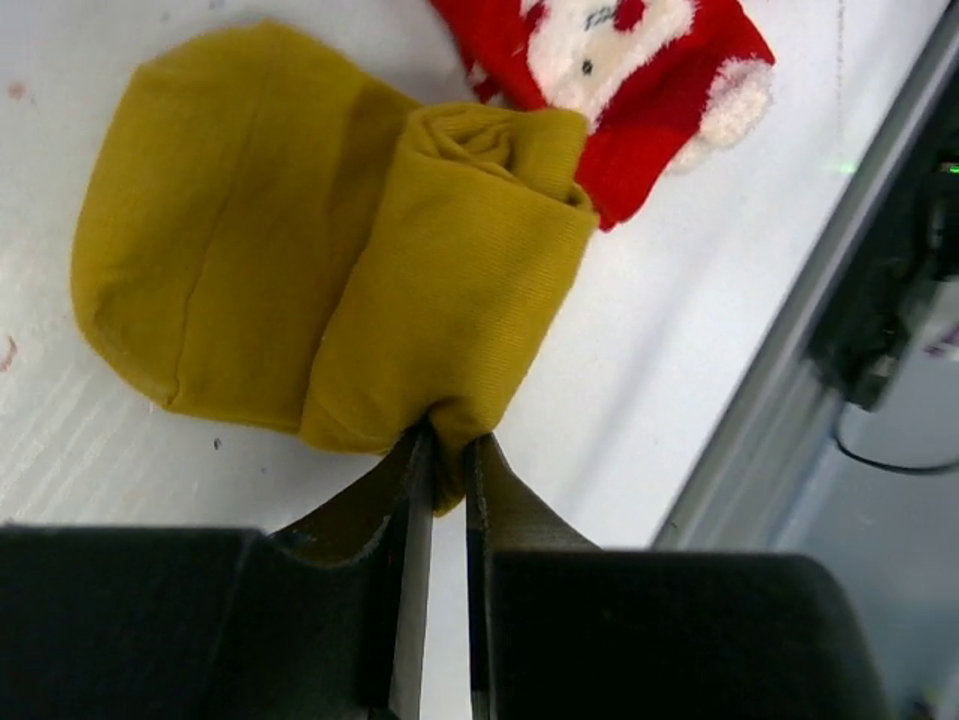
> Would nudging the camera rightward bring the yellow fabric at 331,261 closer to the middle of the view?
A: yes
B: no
B
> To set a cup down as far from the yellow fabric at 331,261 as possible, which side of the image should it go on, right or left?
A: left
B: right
B
